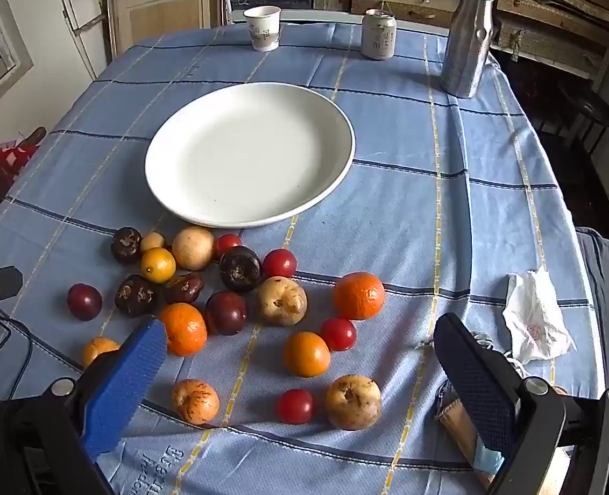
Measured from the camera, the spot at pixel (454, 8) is one hundred two centimetres away.
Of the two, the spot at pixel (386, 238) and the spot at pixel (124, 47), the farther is the spot at pixel (124, 47).
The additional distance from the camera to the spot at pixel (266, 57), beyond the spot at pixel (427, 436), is thirty-three centimetres.
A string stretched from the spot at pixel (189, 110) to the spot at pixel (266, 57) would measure twenty-four centimetres.
